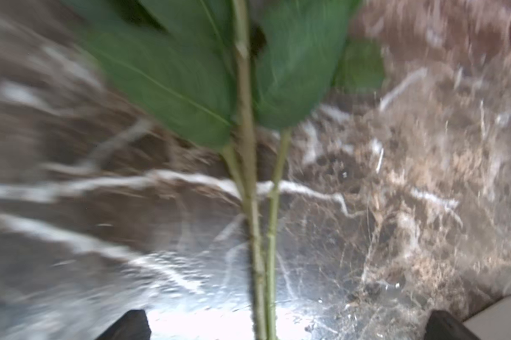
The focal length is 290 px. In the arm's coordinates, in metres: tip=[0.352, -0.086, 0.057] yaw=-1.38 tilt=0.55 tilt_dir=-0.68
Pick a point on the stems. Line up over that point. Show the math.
Stems: at (257, 264)
Where the gripper would land: (242, 261)
Error right in the image: about 0.007 m
Error up in the image: about -0.003 m
Image right, in the arm's axes = (cos(yaw), sin(yaw)) = (cos(-1.38), sin(-1.38)) = (0.190, -0.982)
Image up, in the arm's axes = (-sin(yaw), cos(yaw)) = (0.982, 0.190)
Move = error right * image right + error up * image up = 0.007 * (0.190, -0.982) + (-0.003) * (0.982, 0.190) = (-0.002, -0.007) m
Goal = tip + move = (0.352, -0.086) + (-0.002, -0.007) = (0.350, -0.093) m
Distance to move = sqrt((-0.002)^2 + (-0.007)^2) = 0.007 m
Already lined up (within 0.02 m)? 0.007 < 0.02, so yes
